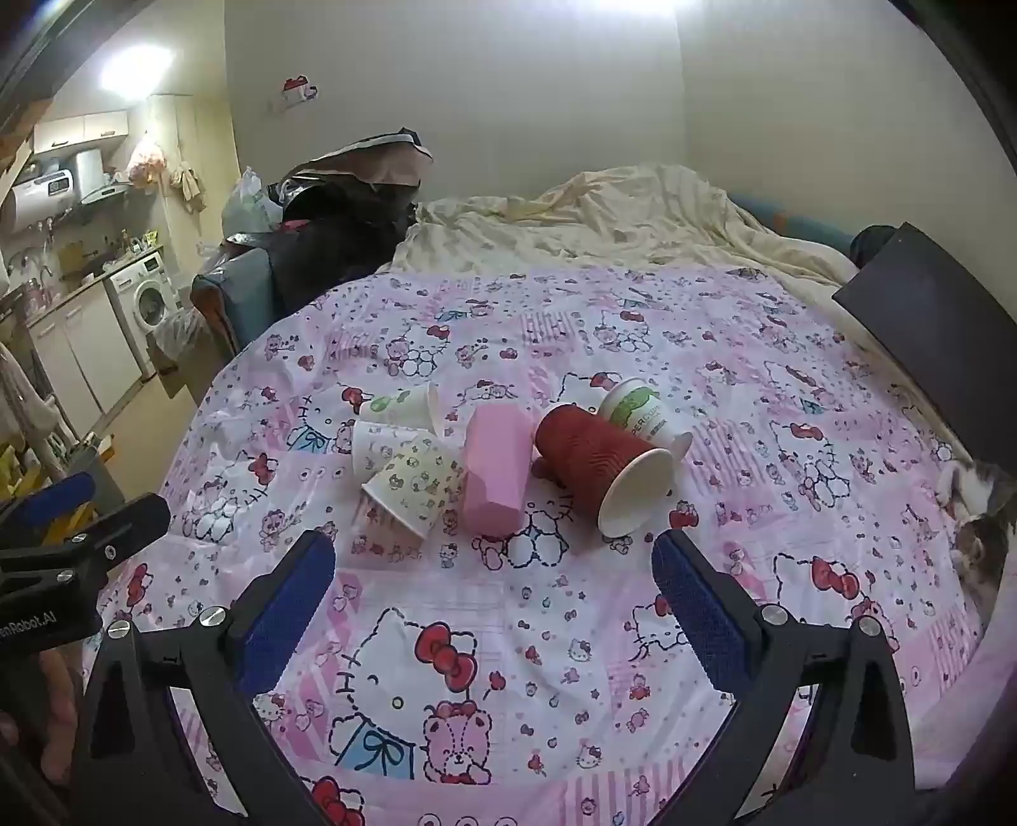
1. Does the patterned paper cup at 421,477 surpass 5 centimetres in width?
Yes
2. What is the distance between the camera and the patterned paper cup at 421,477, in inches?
Close to 11.7 inches.
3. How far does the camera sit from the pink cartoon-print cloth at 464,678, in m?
The camera is 0.224 metres from the pink cartoon-print cloth at 464,678.
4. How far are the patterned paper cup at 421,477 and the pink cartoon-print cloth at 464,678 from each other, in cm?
15.4 centimetres or so.
